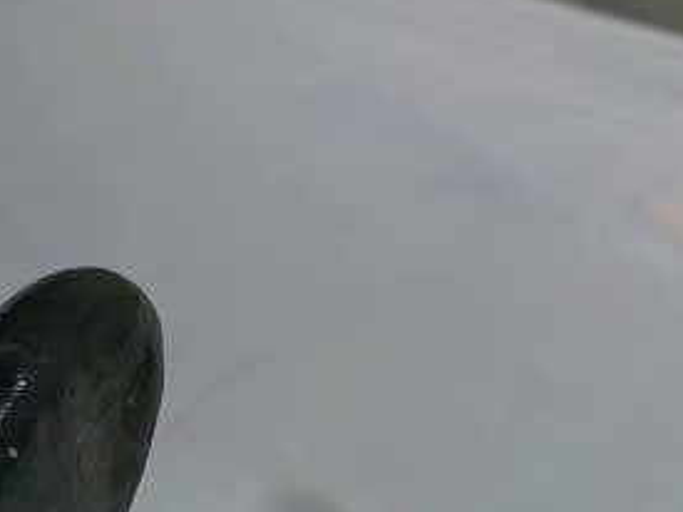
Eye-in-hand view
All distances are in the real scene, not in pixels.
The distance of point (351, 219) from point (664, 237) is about 149 mm.
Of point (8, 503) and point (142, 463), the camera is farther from point (142, 463).
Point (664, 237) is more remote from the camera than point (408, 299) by 111 mm.
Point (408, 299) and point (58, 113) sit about 140 mm from each other.
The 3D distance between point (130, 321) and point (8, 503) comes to 30 mm.
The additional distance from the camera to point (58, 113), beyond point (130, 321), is 255 mm.
